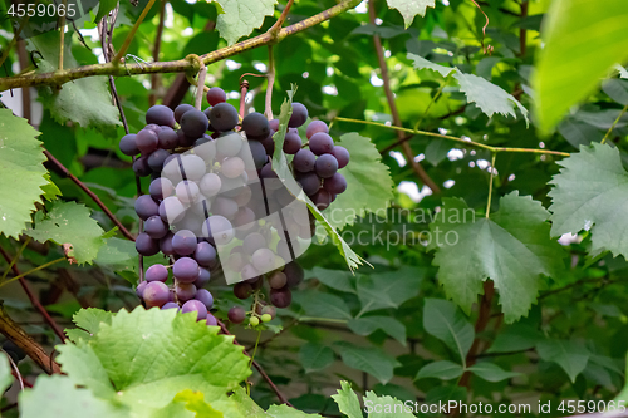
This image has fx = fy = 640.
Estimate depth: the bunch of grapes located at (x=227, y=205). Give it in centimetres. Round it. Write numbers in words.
Forty-two centimetres.
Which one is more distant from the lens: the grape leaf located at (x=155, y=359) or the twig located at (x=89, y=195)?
The twig.
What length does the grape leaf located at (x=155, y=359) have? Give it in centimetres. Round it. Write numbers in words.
Ten centimetres.
